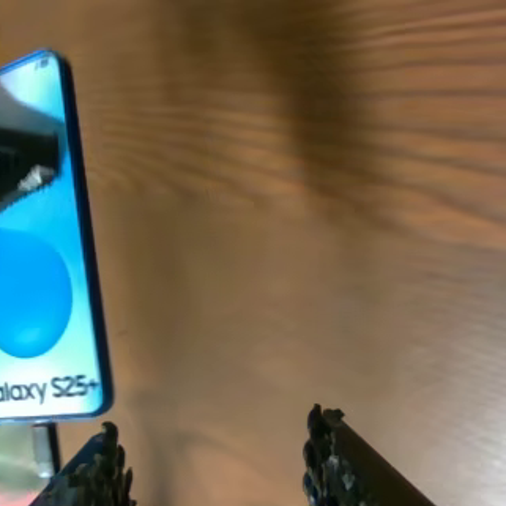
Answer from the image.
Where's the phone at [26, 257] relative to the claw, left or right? That's left.
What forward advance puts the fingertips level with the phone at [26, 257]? Roughly 0.138 metres.
